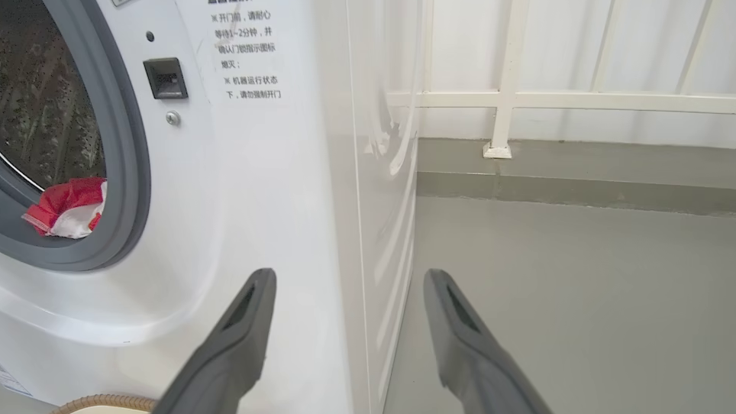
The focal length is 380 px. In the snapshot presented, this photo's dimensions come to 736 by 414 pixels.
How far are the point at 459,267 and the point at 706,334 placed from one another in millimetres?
390

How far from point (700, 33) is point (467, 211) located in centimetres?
61.7

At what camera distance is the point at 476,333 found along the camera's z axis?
7.7cm

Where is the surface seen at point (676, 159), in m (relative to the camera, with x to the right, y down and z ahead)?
(0.762, -0.118, 0.961)

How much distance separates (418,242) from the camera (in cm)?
81.9

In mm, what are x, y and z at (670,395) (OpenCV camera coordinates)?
(410, 255, 512)

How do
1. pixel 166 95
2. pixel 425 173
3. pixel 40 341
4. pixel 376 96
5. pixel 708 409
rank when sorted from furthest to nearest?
1. pixel 425 173
2. pixel 708 409
3. pixel 40 341
4. pixel 376 96
5. pixel 166 95

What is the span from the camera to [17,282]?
35.2 cm

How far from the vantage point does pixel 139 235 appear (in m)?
0.274

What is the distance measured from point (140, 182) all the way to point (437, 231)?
2.244 ft

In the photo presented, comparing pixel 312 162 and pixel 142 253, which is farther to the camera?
pixel 142 253

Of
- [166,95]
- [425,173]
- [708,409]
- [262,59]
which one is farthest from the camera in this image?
[425,173]

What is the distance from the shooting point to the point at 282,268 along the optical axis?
22.8 cm

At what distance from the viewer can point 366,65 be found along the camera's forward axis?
0.224m

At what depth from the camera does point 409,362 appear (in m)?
0.563

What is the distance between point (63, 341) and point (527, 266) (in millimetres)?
740

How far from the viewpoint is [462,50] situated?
93.4 centimetres

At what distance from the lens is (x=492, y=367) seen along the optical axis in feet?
0.226

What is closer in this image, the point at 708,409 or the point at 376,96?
the point at 376,96

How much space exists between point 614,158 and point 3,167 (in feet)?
3.904

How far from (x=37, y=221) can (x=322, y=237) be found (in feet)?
1.060

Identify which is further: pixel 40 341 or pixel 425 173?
pixel 425 173

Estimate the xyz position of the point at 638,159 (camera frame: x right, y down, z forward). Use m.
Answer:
(0.671, -0.118, 0.968)
